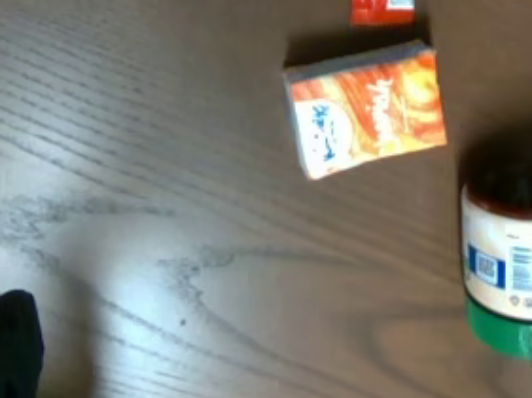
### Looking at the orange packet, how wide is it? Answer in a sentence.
That'd be about 2.0 in.

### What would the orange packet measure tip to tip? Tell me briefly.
around 2.8 in

